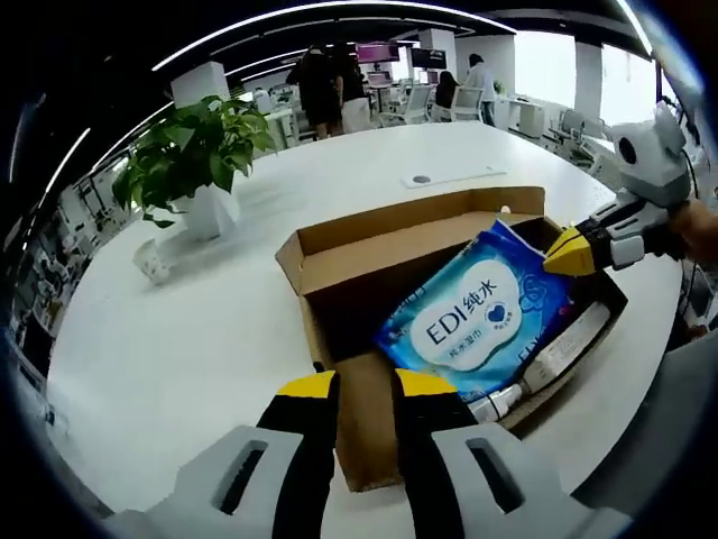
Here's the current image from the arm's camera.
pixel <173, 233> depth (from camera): 52.4 centimeters
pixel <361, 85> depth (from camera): 212.9 centimeters
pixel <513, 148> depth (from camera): 66.0 centimeters
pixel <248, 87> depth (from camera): 428.6 centimeters
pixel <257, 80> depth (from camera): 432.3 centimeters
